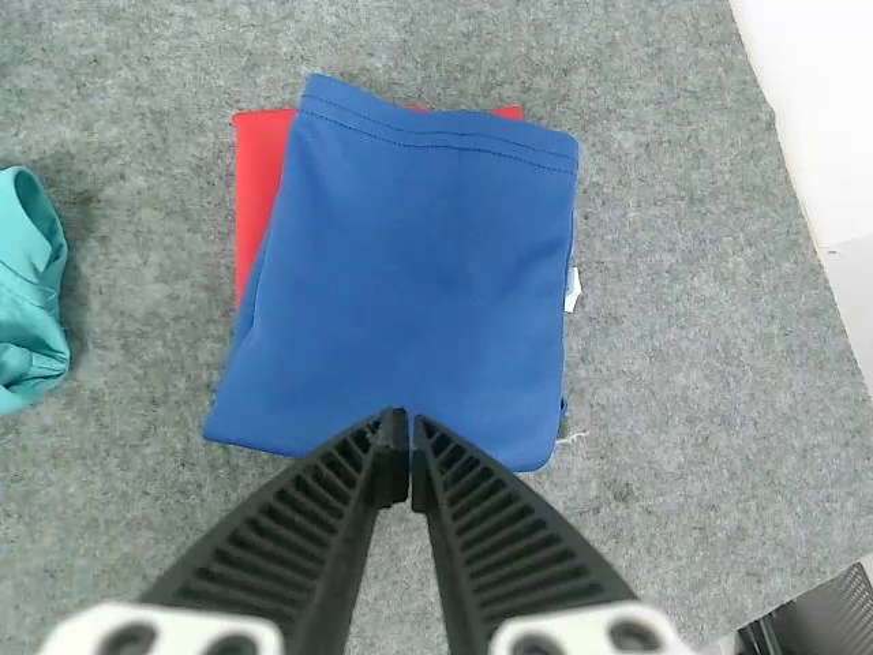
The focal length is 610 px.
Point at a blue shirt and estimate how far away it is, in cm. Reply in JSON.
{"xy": [411, 261], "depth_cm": 27.3}
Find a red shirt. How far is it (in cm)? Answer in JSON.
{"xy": [261, 152], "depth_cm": 29.7}
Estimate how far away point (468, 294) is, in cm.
27.3
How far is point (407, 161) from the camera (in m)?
0.28
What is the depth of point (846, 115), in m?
0.39
